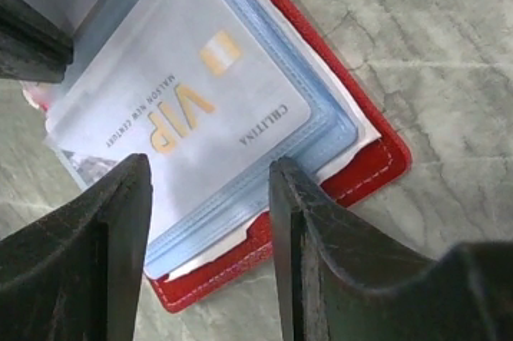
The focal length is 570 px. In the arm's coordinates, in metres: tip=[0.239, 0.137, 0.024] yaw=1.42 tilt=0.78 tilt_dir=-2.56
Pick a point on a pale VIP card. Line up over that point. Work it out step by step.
Pale VIP card: at (184, 90)
Spot straight below the gripper: (231, 153)
Error right in the picture ≈ -0.015 m
Error up in the picture ≈ 0.015 m
Picture right, in the arm's axes = (cos(yaw), sin(yaw)) = (cos(1.42), sin(1.42)) = (0.150, 0.989)
Picture up, in the arm's axes = (-sin(yaw), cos(yaw)) = (-0.989, 0.150)
Move = error right × picture right + error up × picture up = -0.015 × (0.150, 0.989) + 0.015 × (-0.989, 0.150) = (-0.017, -0.013) m
Target = tip + move = (0.239, 0.137) + (-0.017, -0.013) = (0.222, 0.124) m
Length of the move = √((-0.017)² + (-0.013)²) = 0.021 m
Lined up already (within 0.02 m)? 0.021 ≥ 0.02, so no
